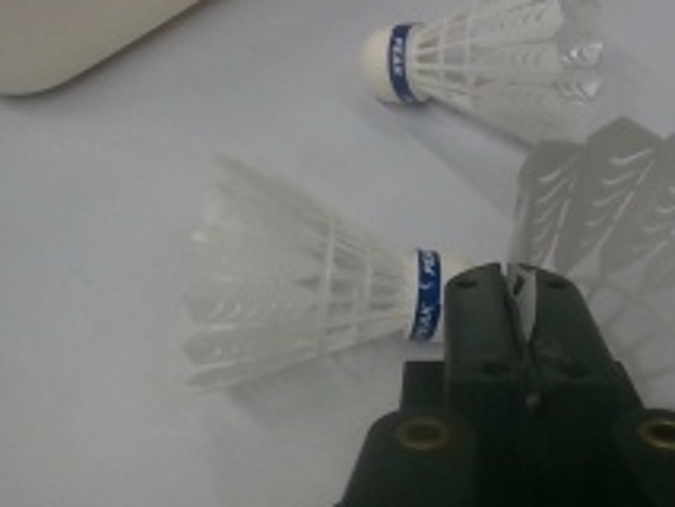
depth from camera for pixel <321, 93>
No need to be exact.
26 cm
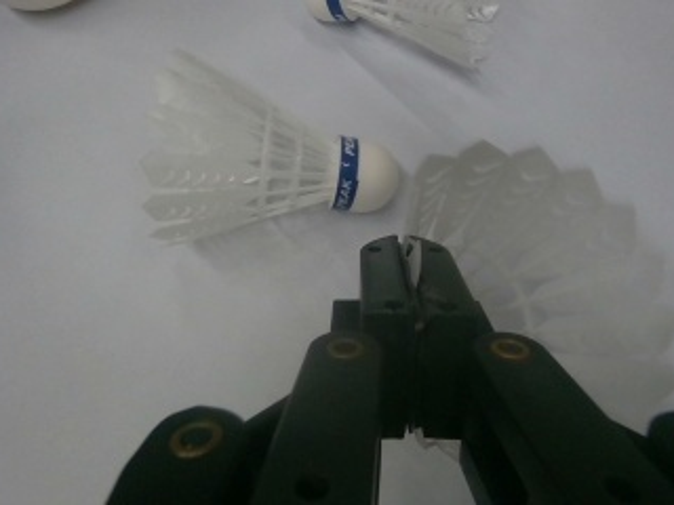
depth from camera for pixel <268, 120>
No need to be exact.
14 cm
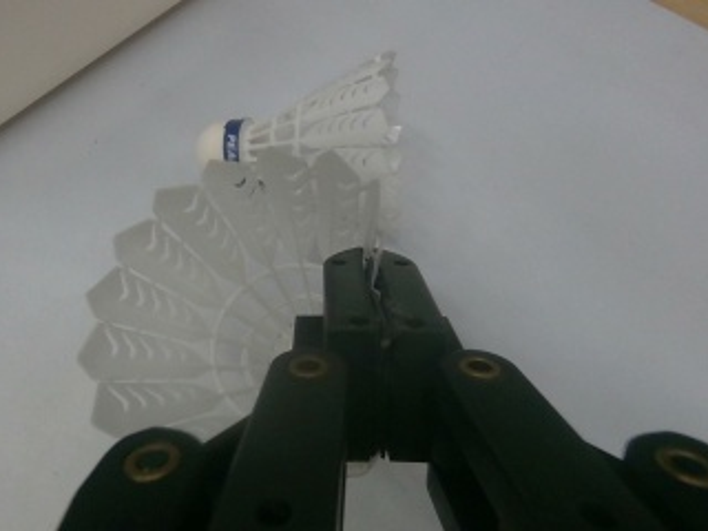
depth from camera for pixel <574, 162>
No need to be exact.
22 cm
